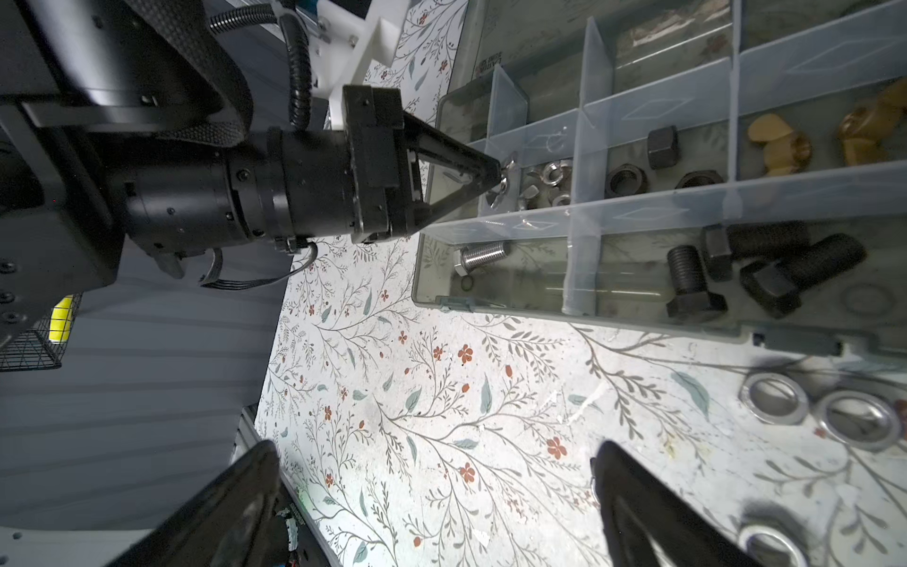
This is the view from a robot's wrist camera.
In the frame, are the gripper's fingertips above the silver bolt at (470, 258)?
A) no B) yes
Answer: A
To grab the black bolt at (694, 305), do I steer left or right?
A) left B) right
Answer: B
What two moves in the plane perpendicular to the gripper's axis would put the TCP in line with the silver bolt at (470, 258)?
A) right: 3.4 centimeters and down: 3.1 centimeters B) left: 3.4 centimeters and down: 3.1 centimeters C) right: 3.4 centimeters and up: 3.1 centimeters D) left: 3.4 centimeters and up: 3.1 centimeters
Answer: A
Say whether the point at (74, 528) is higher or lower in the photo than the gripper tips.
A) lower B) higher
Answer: A
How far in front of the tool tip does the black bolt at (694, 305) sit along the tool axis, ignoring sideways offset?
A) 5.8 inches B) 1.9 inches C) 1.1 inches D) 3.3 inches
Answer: D
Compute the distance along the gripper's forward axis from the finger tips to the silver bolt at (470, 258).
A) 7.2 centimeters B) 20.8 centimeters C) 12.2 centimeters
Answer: B
